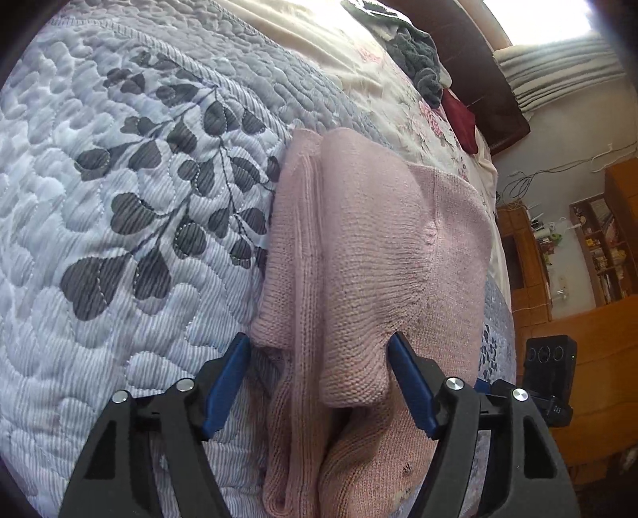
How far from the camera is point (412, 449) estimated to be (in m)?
0.108

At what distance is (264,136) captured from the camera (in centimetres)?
15.5

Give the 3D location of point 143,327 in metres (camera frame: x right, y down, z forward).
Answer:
(-0.073, 0.023, 0.081)

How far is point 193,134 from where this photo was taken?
113 mm

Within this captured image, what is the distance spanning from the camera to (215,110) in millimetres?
126

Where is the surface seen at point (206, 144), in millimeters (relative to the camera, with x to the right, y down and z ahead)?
(-66, -75, 119)

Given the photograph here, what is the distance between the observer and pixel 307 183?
13.6 centimetres

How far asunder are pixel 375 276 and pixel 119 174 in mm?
135

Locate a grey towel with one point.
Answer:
[423, 60]

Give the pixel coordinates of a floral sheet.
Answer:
(399,92)

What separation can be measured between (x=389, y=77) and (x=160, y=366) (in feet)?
2.318

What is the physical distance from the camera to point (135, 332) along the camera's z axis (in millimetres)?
77

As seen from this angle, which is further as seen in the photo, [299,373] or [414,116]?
[414,116]

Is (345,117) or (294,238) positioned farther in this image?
(345,117)

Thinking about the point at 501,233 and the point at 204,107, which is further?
the point at 501,233

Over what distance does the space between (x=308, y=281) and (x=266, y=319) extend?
0.030 metres

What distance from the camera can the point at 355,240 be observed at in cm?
11.3

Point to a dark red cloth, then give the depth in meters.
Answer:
(463, 116), 0.877 meters

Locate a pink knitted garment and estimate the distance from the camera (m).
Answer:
(371, 255), 0.116 m

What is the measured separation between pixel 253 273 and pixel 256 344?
40 millimetres

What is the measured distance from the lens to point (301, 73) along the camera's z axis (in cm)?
20.2

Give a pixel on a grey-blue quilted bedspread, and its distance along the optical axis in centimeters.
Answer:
(120, 199), 8.0 centimeters
